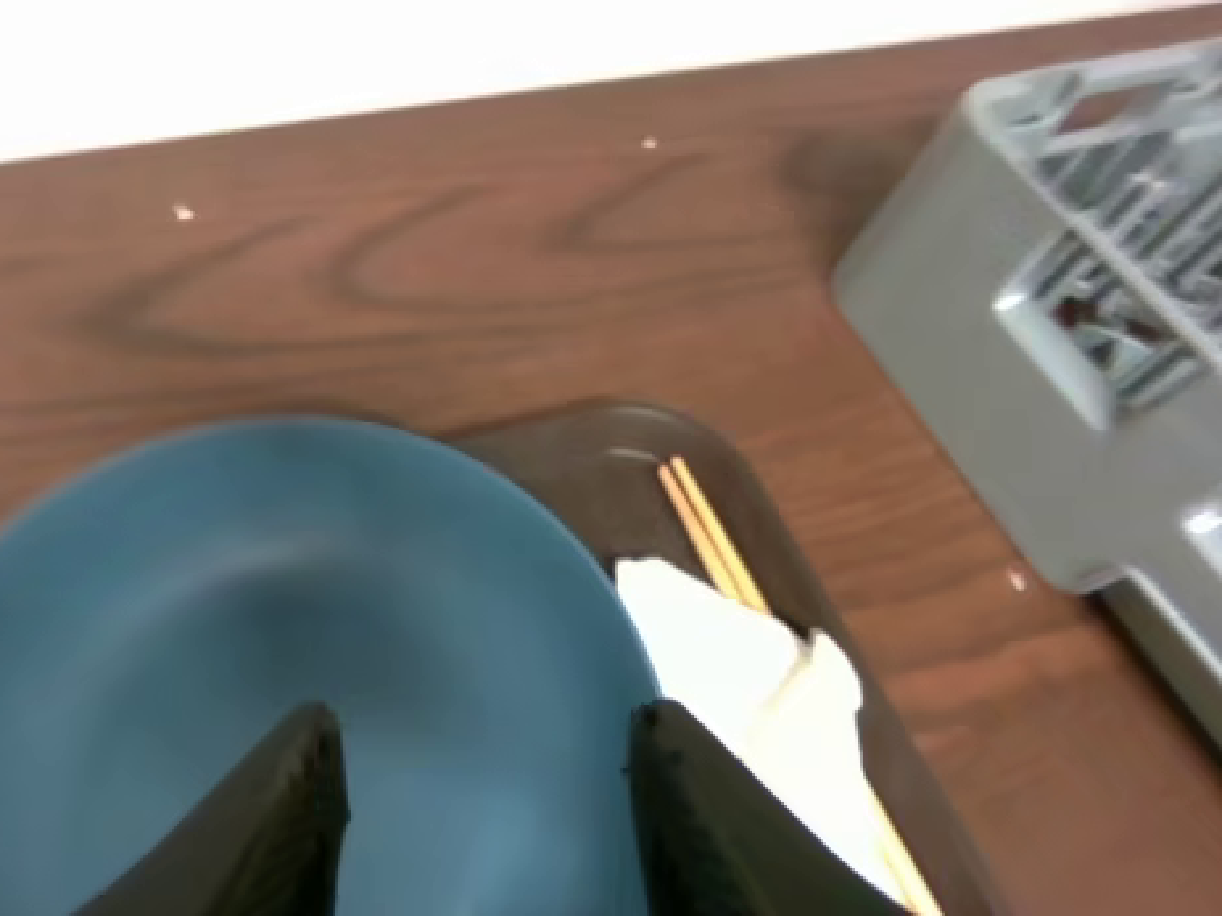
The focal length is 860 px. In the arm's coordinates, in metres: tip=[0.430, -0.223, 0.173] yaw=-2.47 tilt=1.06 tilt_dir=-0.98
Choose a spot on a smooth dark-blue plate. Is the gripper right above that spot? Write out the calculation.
Smooth dark-blue plate: at (286, 560)
Where the gripper would land: (395, 909)
Offset right in the image ≈ -0.041 m
Offset up in the image ≈ 0.093 m
Image right, in the arm's axes = (cos(yaw), sin(yaw)) = (cos(-2.47), sin(-2.47)) = (-0.783, -0.622)
Image up, in the arm's axes = (-sin(yaw), cos(yaw)) = (0.622, -0.783)
Move = offset right × image right + offset up × image up = -0.041 × (-0.783, -0.622) + 0.093 × (0.622, -0.783) = (0.090, -0.047) m
Target = tip + move = (0.430, -0.223) + (0.090, -0.047) = (0.520, -0.270) m
Length of the move = √(0.090² + (-0.047)²) = 0.102 m
Lined up (within 0.02 m)? 0.102 ≥ 0.02, so no
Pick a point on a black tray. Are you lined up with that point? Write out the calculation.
Black tray: at (579, 455)
Where the gripper would land: (395, 909)
Offset right in the image ≈ 0.059 m
Offset up in the image ≈ 0.153 m
Image right, in the arm's axes = (cos(yaw), sin(yaw)) = (cos(-2.47), sin(-2.47)) = (-0.783, -0.622)
Image up, in the arm's axes = (-sin(yaw), cos(yaw)) = (0.622, -0.783)
Move = offset right × image right + offset up × image up = 0.059 × (-0.783, -0.622) + 0.153 × (0.622, -0.783) = (0.049, -0.156) m
Target = tip + move = (0.430, -0.223) + (0.049, -0.156) = (0.479, -0.379) m
Length of the move = √(0.049² + (-0.156)²) = 0.164 m
Lined up (within 0.02 m)? 0.164 ≥ 0.02, so no
